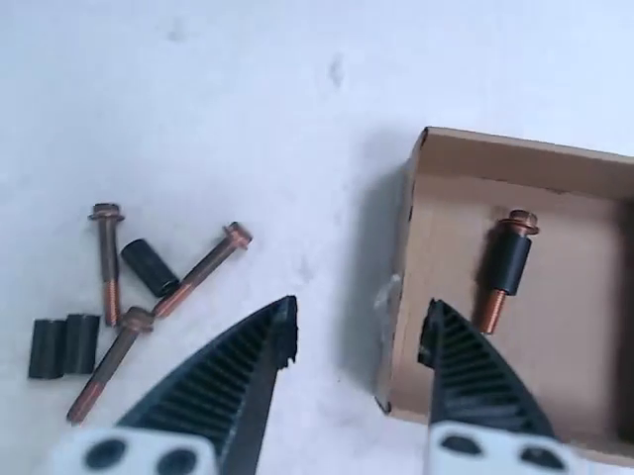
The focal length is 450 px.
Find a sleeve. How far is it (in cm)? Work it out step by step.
Location: (149, 264)
Endpoints: (129, 244), (170, 292)
Size in the image = √((170 - 129)² + (292 - 244)²) = 63 px
Actual size ≈ 3.6 cm
Distance from the camera = focal length × actual size / size in the image = 450 × 3.6 / 63 = 25.7 cm
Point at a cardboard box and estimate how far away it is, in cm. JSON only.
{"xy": [515, 152], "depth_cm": 23.4}
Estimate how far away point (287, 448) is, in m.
0.252
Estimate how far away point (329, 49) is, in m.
0.291
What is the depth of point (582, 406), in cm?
25.1
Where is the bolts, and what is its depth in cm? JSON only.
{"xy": [106, 262], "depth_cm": 26.3}
